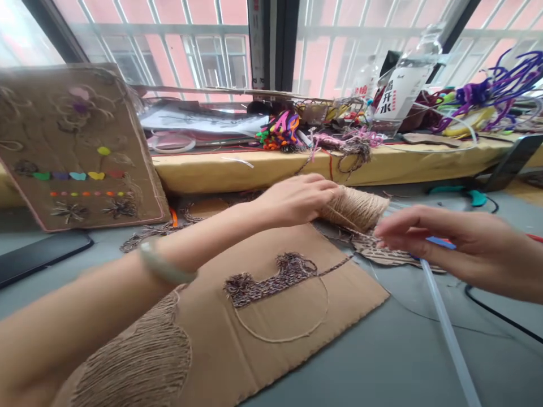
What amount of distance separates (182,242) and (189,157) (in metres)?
0.243

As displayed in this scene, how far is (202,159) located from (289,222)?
0.752 ft

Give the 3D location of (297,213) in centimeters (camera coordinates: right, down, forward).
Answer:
(2.9, 1.5, 20.3)

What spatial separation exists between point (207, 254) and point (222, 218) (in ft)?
0.150

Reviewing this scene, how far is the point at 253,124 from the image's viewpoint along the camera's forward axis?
386 millimetres

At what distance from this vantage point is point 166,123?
372 millimetres

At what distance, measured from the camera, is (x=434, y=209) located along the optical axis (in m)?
0.126

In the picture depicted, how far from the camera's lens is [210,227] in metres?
0.164

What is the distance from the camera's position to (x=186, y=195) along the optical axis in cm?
40.0

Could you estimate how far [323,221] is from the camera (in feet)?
1.056

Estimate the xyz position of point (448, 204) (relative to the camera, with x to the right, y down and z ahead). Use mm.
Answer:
(392, 3, 409)

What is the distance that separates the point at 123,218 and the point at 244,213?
0.881 ft

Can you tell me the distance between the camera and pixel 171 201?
398mm

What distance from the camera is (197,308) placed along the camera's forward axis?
0.648 ft

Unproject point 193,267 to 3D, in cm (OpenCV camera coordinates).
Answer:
(-6.7, 7.3, 15.0)

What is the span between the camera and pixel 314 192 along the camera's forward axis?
21.6 cm
